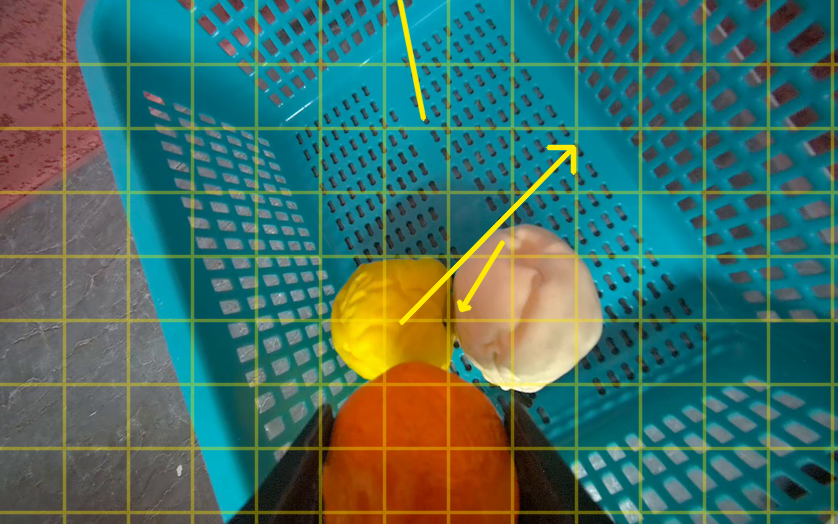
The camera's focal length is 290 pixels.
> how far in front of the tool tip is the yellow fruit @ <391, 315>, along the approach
0.050 m
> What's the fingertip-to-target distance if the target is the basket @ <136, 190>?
0.145 m
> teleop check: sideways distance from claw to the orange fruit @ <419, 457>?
Right by 0.002 m
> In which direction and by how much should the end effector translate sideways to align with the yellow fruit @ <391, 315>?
Left by 0.009 m
